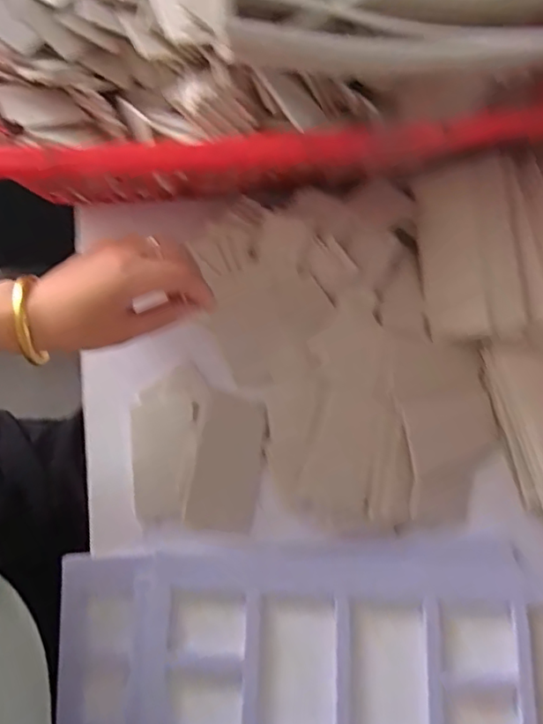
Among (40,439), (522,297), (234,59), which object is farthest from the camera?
(40,439)

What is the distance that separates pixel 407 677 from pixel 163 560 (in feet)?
0.633

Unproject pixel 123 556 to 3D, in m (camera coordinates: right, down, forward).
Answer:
(-0.115, 0.145, 0.487)

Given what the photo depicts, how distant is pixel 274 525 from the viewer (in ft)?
1.617

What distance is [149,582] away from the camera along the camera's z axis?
1.576 ft

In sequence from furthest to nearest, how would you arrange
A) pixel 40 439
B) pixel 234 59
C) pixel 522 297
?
1. pixel 40 439
2. pixel 522 297
3. pixel 234 59

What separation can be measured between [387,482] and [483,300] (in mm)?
165

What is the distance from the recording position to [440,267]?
0.499 metres

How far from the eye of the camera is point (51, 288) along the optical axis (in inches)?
15.33

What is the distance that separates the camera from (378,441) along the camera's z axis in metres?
0.503

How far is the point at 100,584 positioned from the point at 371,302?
0.306 meters

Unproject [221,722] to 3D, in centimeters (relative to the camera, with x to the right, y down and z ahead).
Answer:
(-3.6, 24.1, 45.6)

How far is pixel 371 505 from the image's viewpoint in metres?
0.497

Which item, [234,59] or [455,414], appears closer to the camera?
[234,59]

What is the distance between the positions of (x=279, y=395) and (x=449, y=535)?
6.56 inches

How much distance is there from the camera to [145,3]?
37.9 cm

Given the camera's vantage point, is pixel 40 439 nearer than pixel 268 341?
No

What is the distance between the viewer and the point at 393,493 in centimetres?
50.0

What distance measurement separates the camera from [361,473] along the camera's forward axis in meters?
0.501

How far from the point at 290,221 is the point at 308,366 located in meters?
0.120

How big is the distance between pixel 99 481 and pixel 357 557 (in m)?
0.214

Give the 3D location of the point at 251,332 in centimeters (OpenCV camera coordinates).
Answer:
(-1.7, -2.8, 50.4)

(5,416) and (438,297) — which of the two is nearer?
(438,297)
